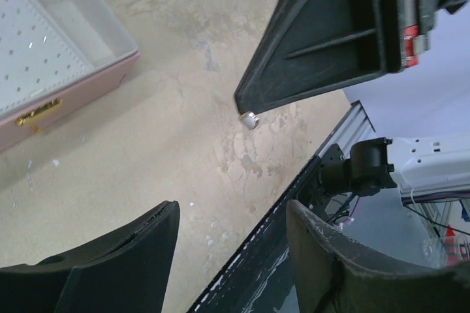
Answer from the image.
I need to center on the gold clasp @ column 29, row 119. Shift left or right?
Left
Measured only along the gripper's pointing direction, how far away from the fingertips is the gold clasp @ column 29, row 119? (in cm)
Approximately 9.6 centimeters
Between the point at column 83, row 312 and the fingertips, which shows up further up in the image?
The fingertips
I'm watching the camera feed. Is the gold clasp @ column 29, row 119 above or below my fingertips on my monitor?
Above
